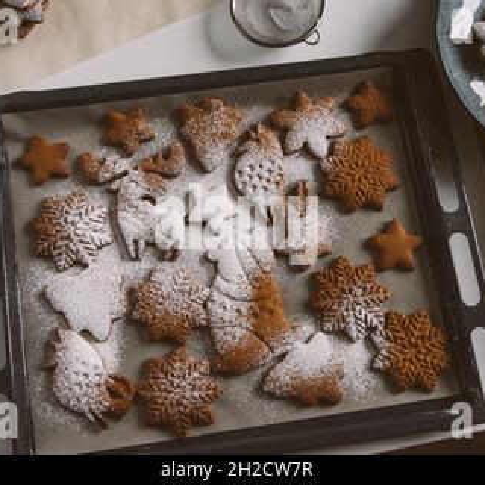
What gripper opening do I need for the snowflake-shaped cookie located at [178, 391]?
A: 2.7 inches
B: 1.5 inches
A: 2.7 inches

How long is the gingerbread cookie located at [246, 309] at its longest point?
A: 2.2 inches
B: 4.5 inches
B: 4.5 inches

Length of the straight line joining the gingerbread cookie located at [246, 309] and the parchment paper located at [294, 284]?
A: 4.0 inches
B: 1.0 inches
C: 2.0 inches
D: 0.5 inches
C: 2.0 inches

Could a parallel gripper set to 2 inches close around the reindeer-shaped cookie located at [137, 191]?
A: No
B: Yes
A: No

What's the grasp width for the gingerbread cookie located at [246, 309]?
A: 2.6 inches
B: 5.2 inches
A: 2.6 inches

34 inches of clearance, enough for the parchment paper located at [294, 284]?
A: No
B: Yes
B: Yes

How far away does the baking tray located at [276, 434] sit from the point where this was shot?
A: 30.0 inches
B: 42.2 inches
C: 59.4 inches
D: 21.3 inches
B: 42.2 inches

